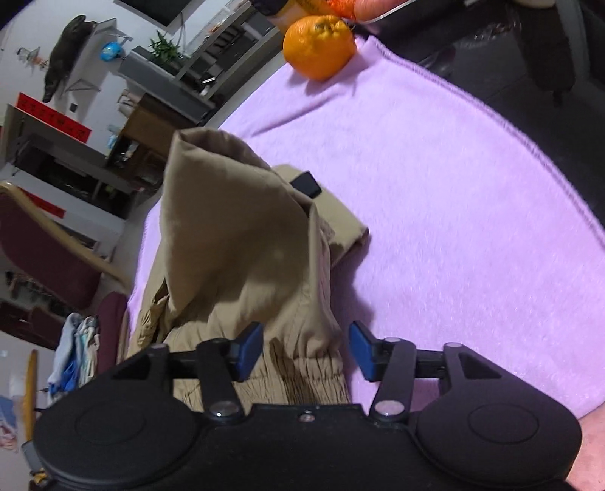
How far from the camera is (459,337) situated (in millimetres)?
139

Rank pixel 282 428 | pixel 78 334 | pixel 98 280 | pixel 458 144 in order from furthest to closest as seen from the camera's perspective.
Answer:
pixel 98 280 → pixel 78 334 → pixel 458 144 → pixel 282 428

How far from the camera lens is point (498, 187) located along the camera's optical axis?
0.15m

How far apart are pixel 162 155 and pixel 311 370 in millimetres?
2494

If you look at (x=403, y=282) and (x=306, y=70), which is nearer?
(x=403, y=282)

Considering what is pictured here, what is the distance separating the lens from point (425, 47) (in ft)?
0.77

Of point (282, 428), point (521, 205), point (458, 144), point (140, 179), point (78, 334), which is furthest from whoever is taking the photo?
point (140, 179)

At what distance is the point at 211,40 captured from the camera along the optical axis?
1.51m

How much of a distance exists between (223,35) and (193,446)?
8.023ft

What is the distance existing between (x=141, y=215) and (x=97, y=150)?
895 millimetres

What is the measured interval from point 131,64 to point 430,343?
2.52 metres

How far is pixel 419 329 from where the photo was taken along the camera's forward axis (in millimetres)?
156

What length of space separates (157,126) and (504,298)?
2440mm

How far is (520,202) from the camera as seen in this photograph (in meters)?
0.14

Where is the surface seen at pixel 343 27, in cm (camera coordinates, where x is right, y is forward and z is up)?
(4.0, 23.6, 26.6)

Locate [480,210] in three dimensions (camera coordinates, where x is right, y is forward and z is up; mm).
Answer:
(110, 153, 32)

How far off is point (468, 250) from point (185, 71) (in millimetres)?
2354

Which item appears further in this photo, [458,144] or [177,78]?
[177,78]

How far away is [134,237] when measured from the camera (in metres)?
2.48

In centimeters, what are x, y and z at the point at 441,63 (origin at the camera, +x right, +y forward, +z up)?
(13.7, 21.2, 20.3)

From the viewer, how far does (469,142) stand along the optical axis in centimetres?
17.1

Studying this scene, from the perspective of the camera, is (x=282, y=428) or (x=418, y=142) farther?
(x=418, y=142)

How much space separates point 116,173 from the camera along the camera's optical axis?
82.51 inches
